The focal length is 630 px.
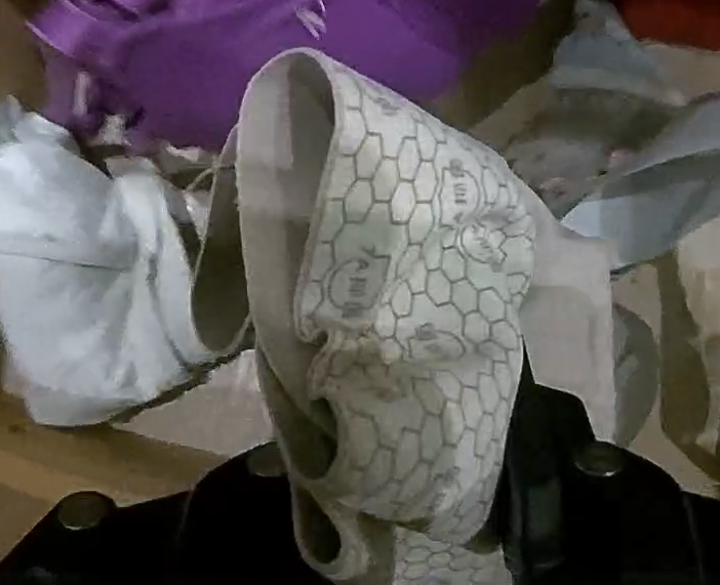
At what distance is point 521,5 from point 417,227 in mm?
111

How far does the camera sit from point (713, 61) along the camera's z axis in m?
0.25

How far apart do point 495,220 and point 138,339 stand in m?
0.14

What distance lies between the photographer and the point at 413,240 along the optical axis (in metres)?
0.09

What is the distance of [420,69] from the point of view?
0.16 meters

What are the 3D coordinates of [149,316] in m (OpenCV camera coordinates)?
(-0.069, 0.009, 0.199)

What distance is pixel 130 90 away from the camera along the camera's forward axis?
0.429 feet

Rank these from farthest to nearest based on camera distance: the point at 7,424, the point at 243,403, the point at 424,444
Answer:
the point at 243,403
the point at 7,424
the point at 424,444

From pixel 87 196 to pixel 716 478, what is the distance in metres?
0.28

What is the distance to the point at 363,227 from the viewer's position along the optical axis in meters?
0.09

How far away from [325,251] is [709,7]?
0.23 m

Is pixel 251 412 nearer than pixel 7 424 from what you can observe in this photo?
No

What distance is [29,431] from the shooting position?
0.19m

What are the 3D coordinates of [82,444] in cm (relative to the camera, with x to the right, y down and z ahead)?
(-9.4, 5.4, 19.7)

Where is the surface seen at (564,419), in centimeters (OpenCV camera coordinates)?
(3.1, 2.0, 9.3)

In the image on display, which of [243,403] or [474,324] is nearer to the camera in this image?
[474,324]

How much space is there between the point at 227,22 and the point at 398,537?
0.338ft

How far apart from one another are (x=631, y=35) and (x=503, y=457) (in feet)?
0.71

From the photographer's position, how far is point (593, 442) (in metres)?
0.09

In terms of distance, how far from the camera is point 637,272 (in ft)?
0.81

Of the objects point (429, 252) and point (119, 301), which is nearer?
point (429, 252)

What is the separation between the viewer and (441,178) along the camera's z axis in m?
0.09

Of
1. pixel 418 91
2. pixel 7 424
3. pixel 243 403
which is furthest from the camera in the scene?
pixel 243 403
